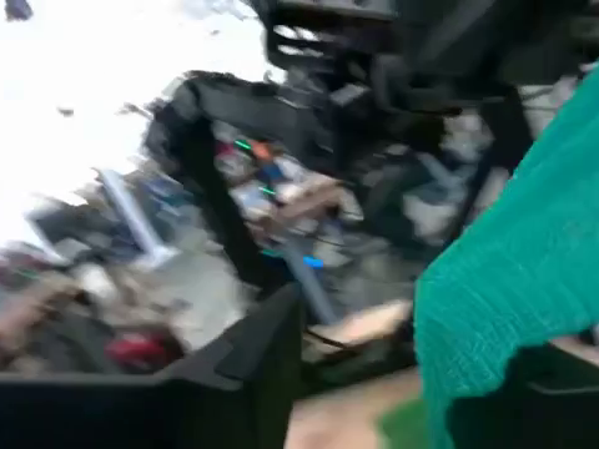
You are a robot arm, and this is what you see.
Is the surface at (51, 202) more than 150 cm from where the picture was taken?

yes

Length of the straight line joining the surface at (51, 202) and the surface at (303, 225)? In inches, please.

102.7 in

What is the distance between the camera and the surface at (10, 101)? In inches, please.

136.0 in

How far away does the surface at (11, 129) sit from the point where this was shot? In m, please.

3.494 m

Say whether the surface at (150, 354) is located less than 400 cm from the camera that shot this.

yes

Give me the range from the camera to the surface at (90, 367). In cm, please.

223.7 cm

